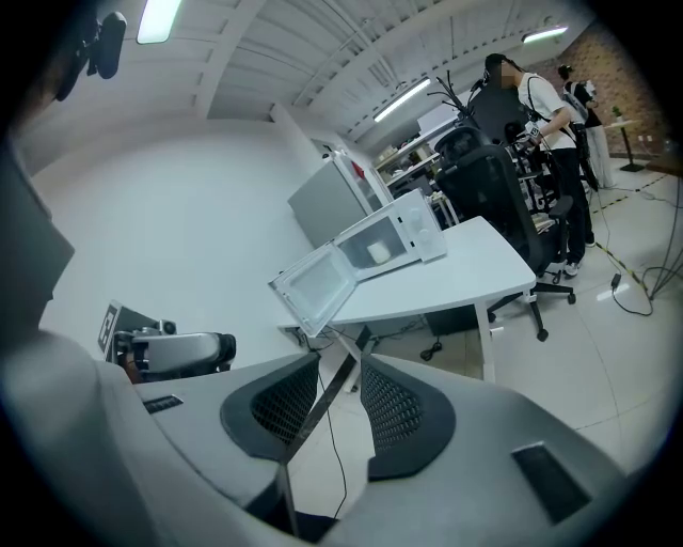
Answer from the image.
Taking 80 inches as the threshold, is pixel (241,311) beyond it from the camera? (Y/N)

N

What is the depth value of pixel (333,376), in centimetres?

Approx. 118.6 centimetres

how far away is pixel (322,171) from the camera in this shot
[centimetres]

Approx. 105.8 centimetres

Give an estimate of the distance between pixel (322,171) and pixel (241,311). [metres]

Approx. 1.091 metres

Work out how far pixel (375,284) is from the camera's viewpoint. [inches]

Approx. 27.9 inches

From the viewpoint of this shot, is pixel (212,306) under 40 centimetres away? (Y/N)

N

